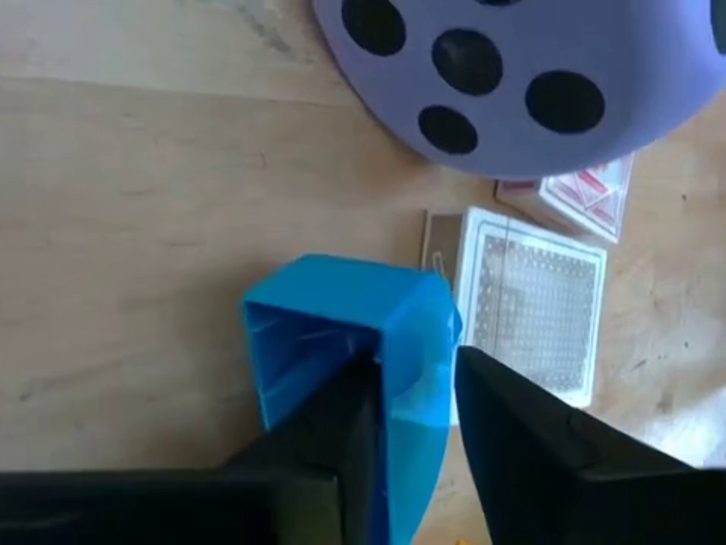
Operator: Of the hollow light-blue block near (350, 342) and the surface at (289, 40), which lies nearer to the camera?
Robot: hollow light-blue block near (350, 342)
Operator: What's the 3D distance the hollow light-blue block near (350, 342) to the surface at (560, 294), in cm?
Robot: 11.1
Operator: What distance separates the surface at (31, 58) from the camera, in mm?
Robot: 94
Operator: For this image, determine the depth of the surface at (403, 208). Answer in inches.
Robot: 6.2
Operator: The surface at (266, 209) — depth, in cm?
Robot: 12.7
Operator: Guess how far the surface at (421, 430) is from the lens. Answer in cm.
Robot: 10.4
